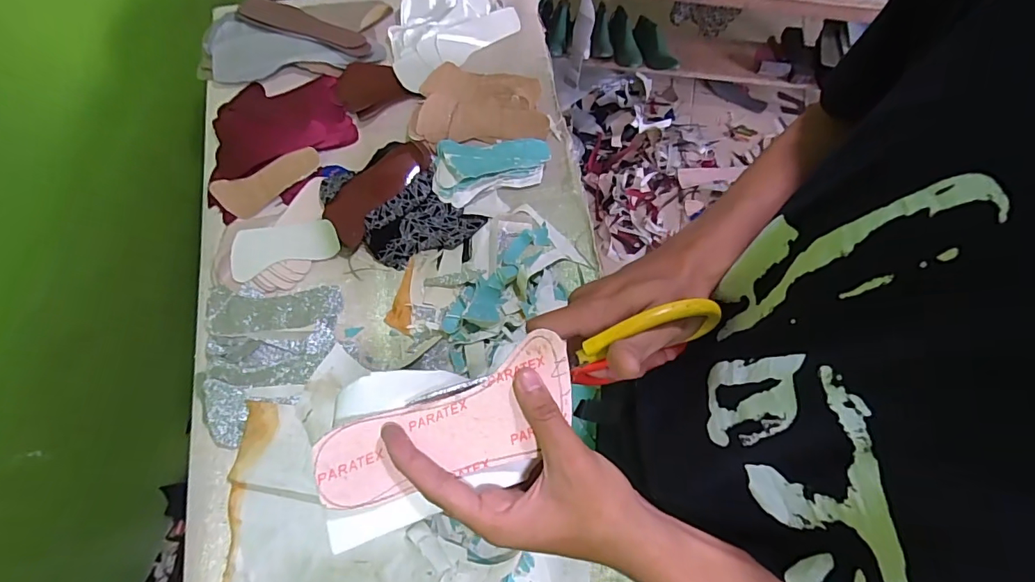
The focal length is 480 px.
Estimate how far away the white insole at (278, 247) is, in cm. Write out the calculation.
Edge pixels: (230, 260), (336, 231)
Actual span ≈ 16.4 cm
Span in the image = √((336 − 230)² + (260 − 231)²) = 110 px
Depth = focal length × actual span ÷ span in the image = 480 × 16.4 ÷ 110 = 71.6 cm
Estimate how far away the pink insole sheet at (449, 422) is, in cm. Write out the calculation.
Edge pixels: (319, 496), (570, 373)
Actual span ≈ 17.0 cm
Span in the image = √((570 − 319)² + (496 − 373)²) = 280 px
Depth = focal length × actual span ÷ span in the image = 480 × 17.0 ÷ 280 = 29.1 cm
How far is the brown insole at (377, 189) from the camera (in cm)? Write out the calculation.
Edge pixels: (422, 142), (338, 238)
Actual span ≈ 20.0 cm
Span in the image = √((422 − 338)² + (238 − 142)²) = 128 px
Depth = focal length × actual span ÷ span in the image = 480 × 20.0 ÷ 128 = 75.0 cm
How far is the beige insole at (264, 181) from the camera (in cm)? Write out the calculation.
Edge pixels: (212, 196), (319, 156)
Actual span ≈ 18.3 cm
Span in the image = √((319 − 212)² + (196 − 156)²) = 114 px
Depth = focal length × actual span ÷ span in the image = 480 × 18.3 ÷ 114 = 77.1 cm
